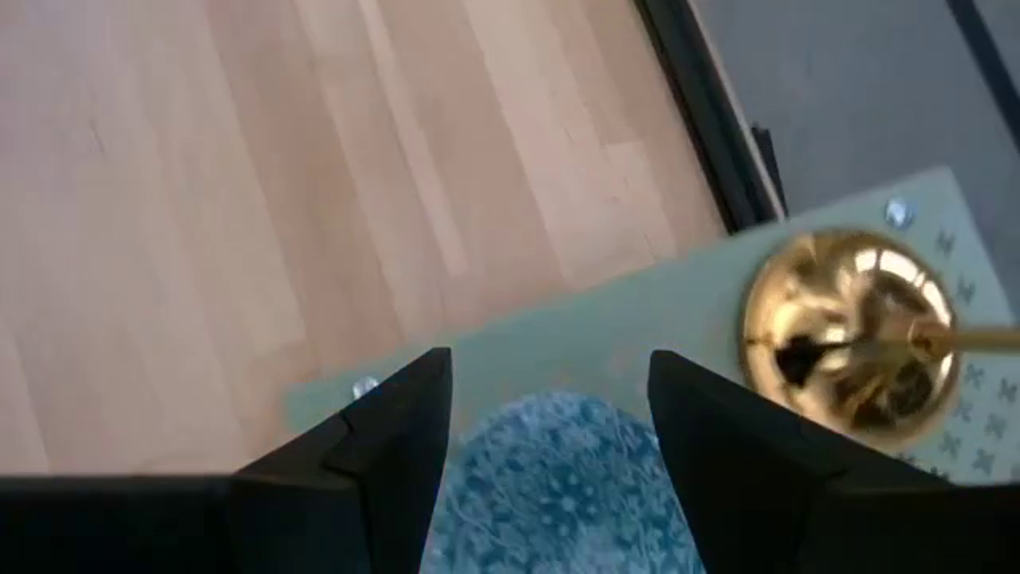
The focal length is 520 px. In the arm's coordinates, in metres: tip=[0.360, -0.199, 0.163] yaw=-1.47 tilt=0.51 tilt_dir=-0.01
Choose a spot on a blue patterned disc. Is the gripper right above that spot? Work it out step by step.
Blue patterned disc: pixel (550, 471)
Going straight down, the gripper lands at: (535, 369)
Error right in the picture: about -0.002 m
Error up in the picture: about -0.020 m
Picture right, in the arm's axes = (cos(yaw), sin(yaw)) = (cos(-1.47), sin(-1.47)) = (0.101, -0.995)
Picture up, in the arm's axes = (-sin(yaw), cos(yaw)) = (0.995, 0.101)
Move = error right * picture right + error up * picture up = -0.002 * (0.101, -0.995) + (-0.020) * (0.995, 0.101) = (-0.020, 0.000) m
Target = tip + move = (0.360, -0.199) + (-0.020, 0.000) = (0.340, -0.199) m
Length of the move = sqrt((-0.020)^2 + 0.000^2) = 0.02000 m
Lined up (within 0.02 m)? 0.02000 >= 0.02, so no
